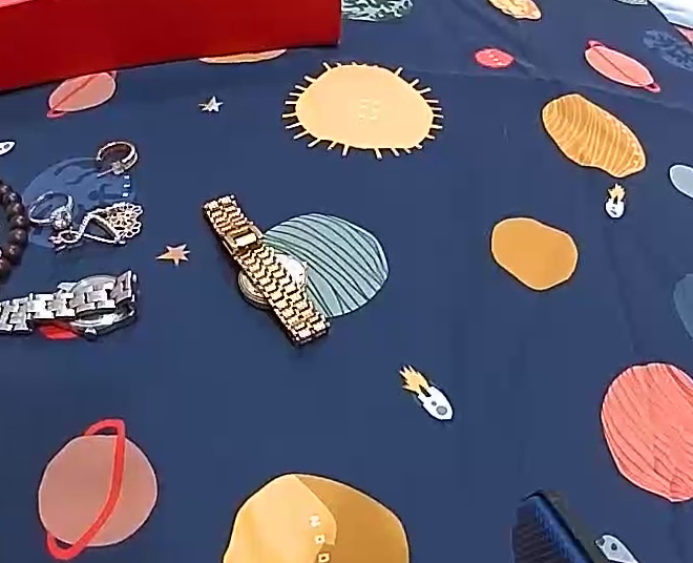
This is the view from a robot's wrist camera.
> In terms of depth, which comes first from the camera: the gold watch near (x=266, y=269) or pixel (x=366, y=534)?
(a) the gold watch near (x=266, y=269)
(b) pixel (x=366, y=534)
(b)
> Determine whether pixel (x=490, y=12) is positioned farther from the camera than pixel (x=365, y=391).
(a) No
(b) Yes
(b)
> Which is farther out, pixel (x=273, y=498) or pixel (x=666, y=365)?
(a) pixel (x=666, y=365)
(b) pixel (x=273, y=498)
(a)
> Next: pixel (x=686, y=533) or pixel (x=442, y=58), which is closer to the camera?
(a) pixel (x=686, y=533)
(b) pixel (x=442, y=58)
(a)
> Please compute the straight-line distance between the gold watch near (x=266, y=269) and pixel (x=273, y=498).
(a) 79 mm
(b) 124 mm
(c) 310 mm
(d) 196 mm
(a)
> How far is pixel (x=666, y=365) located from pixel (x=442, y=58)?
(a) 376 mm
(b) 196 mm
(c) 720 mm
(b)
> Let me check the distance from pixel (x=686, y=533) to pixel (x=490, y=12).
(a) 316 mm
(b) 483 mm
(a)
